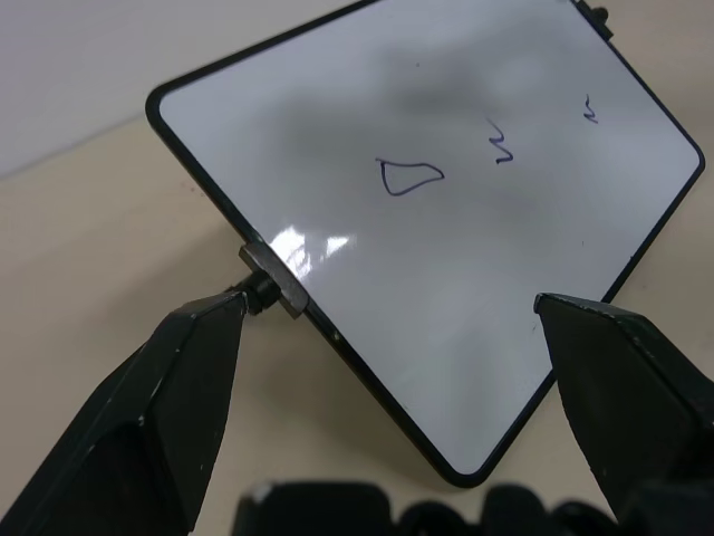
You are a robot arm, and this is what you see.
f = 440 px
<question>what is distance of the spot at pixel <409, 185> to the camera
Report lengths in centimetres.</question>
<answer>17.8</answer>
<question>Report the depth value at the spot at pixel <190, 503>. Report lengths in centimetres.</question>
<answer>6.9</answer>
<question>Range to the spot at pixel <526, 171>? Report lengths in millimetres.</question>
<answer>204</answer>
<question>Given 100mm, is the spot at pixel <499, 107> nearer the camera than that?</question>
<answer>no</answer>
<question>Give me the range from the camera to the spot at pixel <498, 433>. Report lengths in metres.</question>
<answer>0.158</answer>
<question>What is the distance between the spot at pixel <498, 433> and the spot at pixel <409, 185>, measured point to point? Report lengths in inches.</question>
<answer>3.9</answer>
